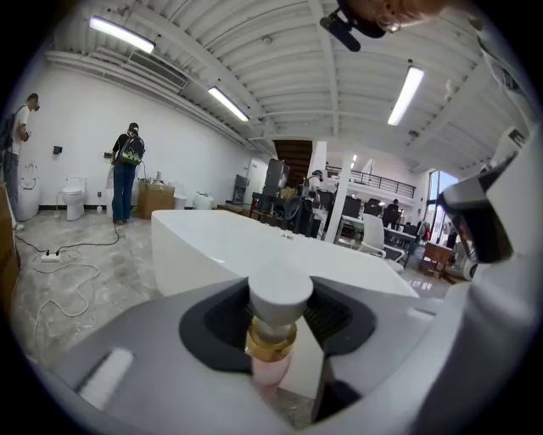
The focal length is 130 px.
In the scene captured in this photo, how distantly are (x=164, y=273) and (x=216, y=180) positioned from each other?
363.1 centimetres

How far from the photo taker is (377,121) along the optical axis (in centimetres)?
175.2

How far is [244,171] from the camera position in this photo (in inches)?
184.37

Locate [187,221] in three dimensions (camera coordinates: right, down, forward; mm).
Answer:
(-506, 27, 674)

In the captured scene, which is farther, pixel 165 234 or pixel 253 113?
pixel 253 113

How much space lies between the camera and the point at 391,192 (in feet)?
20.73

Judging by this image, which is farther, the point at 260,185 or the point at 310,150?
the point at 260,185

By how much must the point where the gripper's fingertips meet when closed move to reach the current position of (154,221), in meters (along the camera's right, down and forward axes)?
(-0.682, -0.028, 0.462)

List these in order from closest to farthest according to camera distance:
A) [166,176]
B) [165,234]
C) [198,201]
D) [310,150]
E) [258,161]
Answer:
1. [165,234]
2. [166,176]
3. [198,201]
4. [310,150]
5. [258,161]

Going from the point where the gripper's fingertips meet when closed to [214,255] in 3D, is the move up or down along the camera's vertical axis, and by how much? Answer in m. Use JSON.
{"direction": "down", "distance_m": 0.076}

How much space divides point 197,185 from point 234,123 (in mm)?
2088

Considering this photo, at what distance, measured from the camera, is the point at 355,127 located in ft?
7.31

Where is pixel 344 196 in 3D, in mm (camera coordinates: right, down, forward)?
(1627, -460, 2683)

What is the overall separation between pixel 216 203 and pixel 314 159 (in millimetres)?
3191

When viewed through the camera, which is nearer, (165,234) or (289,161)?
(165,234)

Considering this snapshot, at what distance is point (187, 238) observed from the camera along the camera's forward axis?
46.4 centimetres

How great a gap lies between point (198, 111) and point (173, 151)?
3.587 ft

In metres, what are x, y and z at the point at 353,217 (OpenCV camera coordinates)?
(1.890, 0.006, 2.746)

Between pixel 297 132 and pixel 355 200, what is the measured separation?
7.375ft

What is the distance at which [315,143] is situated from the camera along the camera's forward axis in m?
3.15

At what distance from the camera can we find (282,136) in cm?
316.2

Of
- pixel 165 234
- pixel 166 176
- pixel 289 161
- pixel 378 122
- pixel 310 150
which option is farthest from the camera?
pixel 289 161

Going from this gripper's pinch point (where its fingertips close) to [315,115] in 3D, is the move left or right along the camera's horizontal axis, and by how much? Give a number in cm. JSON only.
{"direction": "right", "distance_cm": 90.9}

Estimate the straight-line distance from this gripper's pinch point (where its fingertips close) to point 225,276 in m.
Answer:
0.32

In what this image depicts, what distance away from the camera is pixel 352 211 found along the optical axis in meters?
2.75

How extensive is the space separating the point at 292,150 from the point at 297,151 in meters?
0.17

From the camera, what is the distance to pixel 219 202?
4.00 metres
